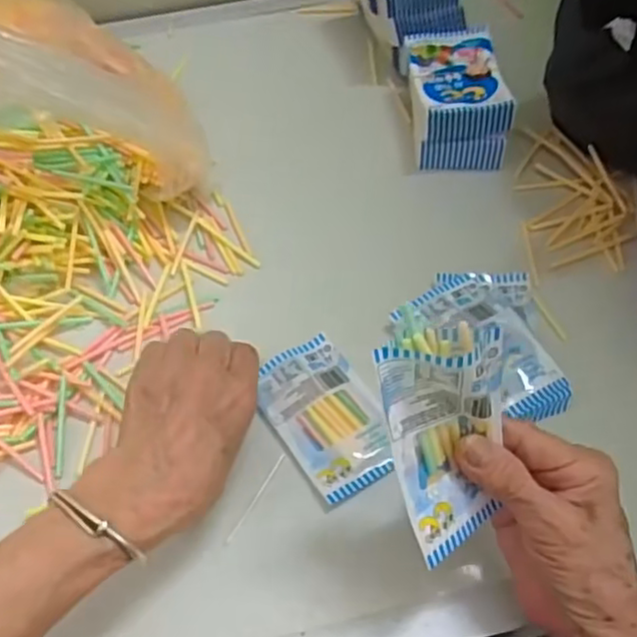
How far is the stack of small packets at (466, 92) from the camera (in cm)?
54.0
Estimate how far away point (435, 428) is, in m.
0.281
